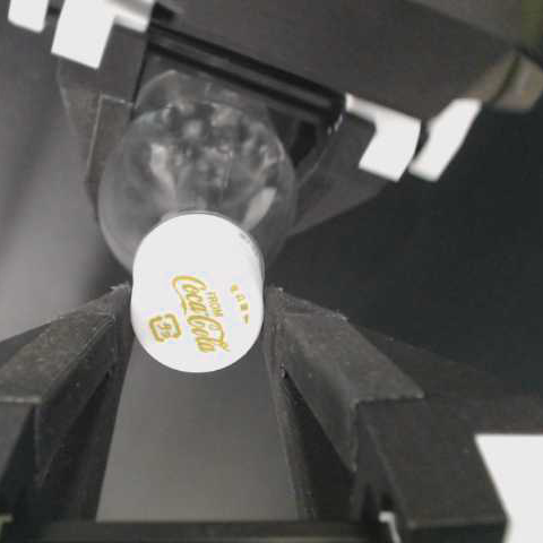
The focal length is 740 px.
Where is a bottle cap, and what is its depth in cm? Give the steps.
Pixel: (196, 292)
Edge pixels: (197, 210), (197, 372)
Apparent size = 372 - 210 = 162 px
True size ≈ 3.9 cm
Distance from the camera = focal length * true size / apparent size = 740 * 3.9 / 162 = 17.8 cm
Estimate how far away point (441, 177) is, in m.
0.36
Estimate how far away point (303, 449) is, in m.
0.13
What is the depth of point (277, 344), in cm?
14.2
